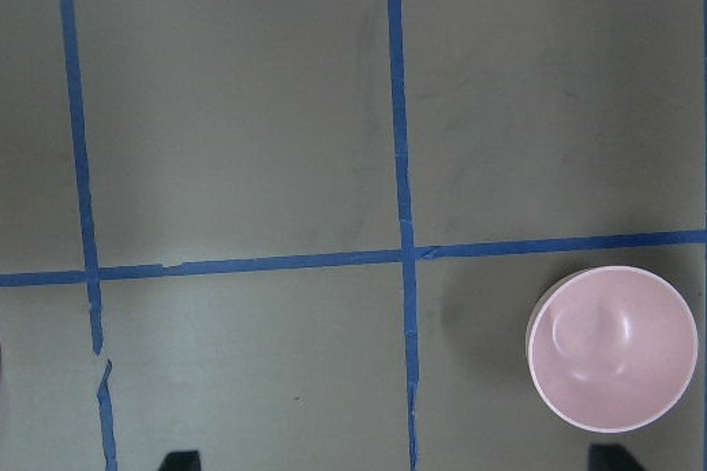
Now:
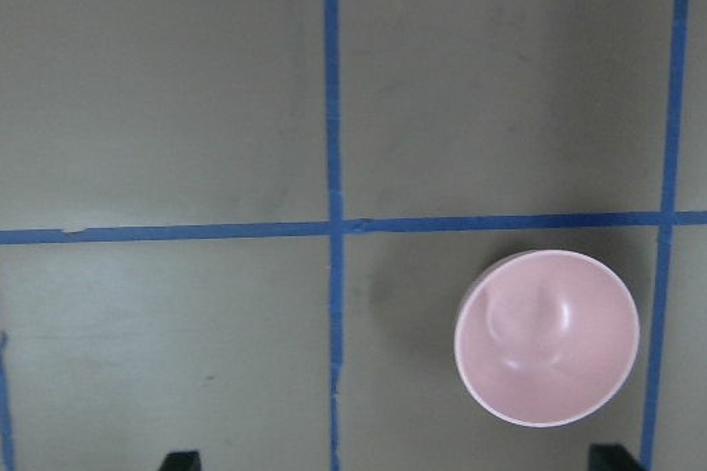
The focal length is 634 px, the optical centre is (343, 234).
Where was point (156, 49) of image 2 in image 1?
[245, 102]
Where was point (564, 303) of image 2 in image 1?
[624, 318]
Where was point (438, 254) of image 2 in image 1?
[503, 276]
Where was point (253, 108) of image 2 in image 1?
[331, 150]
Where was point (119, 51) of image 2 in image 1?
[213, 105]
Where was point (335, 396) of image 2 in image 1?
[412, 413]
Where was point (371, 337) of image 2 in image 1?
[444, 356]
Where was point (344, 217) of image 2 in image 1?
[415, 245]
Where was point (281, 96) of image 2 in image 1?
[356, 138]
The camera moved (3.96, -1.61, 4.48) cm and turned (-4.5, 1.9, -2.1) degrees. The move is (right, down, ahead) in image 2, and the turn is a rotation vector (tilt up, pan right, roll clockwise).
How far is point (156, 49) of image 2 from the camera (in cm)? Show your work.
Same point in image 1: (245, 102)
Lens distortion: small
Without the rotation = (245, 102) rotated by (4.5, -1.9, 2.1) degrees = (227, 44)
Disparity in x = 227 - 156 = 71 px
Pixels from centre = 227 - 343 = -116 px
Depth = (focal length · move right - pixels from centre · move ahead) / disparity = (634 · 3.96 - (-116) · 4.48) / 71 = (2510.64 - (-519.68)) / 71 = 3030.32 / 71 = 42.7 cm
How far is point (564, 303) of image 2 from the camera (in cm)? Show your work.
Same point in image 1: (624, 318)
Lens distortion: small
Without the rotation = (624, 318) rotated by (4.5, -1.9, 2.1) degrees = (595, 277)
Disparity in x = 595 - 564 = 31 px
Pixels from centre = 595 - 343 = 252 px
Depth = (focal length · move right - pixels from centre · move ahead) / disparity = (634 · 3.96 - 252 · 4.48) / 31 = (2510.64 - 1128.96) / 31 = 1381.68 / 31 = 44.6 cm
